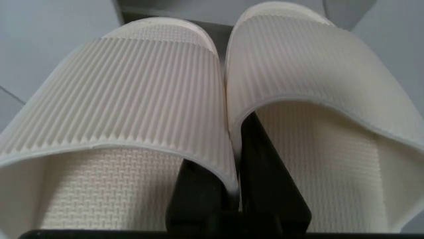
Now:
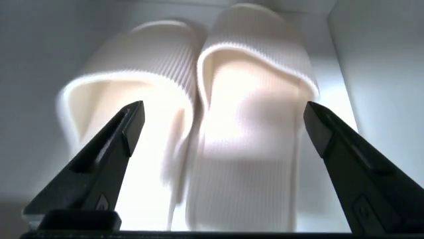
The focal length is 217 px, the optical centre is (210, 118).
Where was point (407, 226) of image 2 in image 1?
on the gripper
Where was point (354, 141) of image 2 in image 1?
on the gripper
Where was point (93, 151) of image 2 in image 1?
on the gripper
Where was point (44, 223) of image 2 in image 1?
on the gripper
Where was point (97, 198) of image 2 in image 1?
on the gripper
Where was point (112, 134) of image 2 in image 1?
on the gripper
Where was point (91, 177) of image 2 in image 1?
on the gripper
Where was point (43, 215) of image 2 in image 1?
on the gripper
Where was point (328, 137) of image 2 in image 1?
on the gripper
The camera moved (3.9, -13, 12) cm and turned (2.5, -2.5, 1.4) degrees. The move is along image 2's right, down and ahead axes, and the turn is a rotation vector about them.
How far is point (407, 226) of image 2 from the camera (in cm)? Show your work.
Same point in image 1: it moves with the camera, so can't triangulate
Depth by eye ≈ 6.0 cm
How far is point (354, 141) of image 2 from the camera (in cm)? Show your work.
Same point in image 1: it moves with the camera, so can't triangulate
Depth by eye ≈ 8.7 cm
